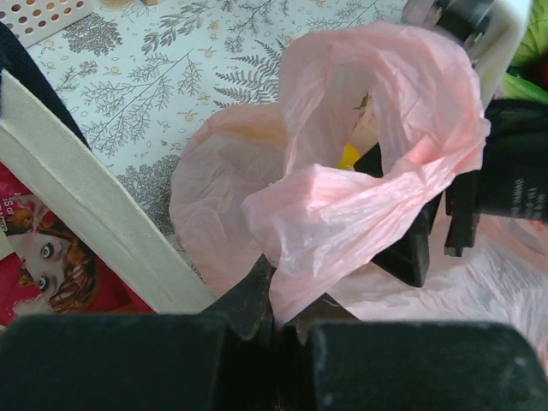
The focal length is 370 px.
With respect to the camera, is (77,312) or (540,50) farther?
(540,50)

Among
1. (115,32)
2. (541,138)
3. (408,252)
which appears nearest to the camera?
(541,138)

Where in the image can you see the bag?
[366, 112]

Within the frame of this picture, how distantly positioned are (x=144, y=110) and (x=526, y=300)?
397 millimetres

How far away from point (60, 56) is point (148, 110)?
11.0 cm

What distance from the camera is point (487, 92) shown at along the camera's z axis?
17.1cm

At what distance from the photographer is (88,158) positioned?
16.2 cm

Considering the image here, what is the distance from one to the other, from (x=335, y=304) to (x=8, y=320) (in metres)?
0.339

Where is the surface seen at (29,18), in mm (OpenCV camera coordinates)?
(-241, -185, 369)

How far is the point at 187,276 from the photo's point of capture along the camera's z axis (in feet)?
0.551

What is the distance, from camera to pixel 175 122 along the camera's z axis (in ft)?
1.356

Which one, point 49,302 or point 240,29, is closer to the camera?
point 49,302

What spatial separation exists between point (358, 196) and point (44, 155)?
0.141m

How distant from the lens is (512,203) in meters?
0.180

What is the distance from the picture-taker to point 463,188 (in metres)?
0.185

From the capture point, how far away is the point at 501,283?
0.257 metres

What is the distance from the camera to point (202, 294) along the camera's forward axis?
167 mm

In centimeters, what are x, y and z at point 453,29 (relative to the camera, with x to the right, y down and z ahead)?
(7.3, -7.2, 14.8)
